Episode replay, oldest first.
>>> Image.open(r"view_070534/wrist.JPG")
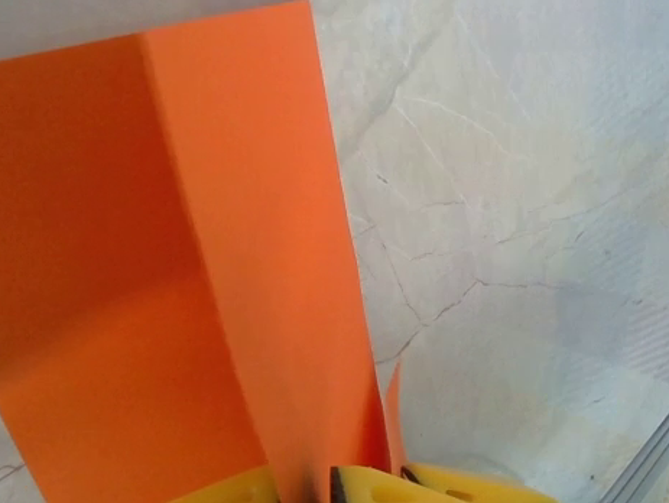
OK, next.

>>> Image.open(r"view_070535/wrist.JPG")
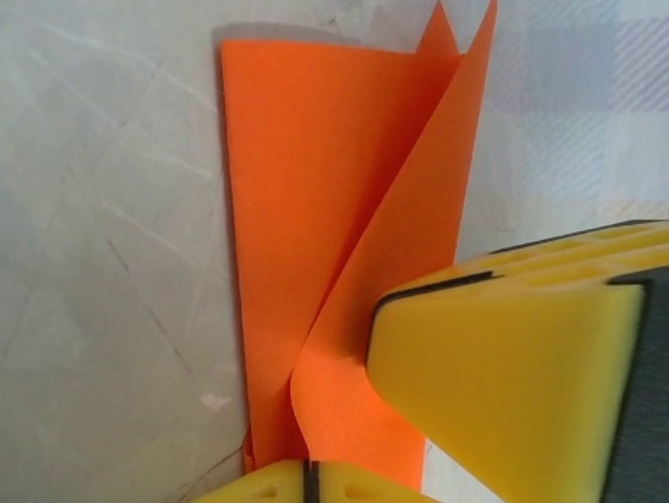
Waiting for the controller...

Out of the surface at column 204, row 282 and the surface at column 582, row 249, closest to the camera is the surface at column 204, row 282.
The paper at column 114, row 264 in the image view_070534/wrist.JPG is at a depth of 10.4cm.
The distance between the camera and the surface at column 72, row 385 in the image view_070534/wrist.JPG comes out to 10.6cm.
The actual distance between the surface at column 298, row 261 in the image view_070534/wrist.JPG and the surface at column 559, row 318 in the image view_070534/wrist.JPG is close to 20.6cm.
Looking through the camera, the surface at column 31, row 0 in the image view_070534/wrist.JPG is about 9.3cm away.
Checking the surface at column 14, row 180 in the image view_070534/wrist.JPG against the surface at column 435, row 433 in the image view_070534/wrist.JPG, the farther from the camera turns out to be the surface at column 435, row 433 in the image view_070534/wrist.JPG.
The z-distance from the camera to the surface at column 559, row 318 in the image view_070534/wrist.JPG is 29.5cm.
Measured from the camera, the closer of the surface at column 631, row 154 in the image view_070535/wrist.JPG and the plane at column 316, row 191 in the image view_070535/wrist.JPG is the plane at column 316, row 191 in the image view_070535/wrist.JPG.
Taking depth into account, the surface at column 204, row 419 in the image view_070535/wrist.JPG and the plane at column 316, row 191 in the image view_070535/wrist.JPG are 3.9cm apart.
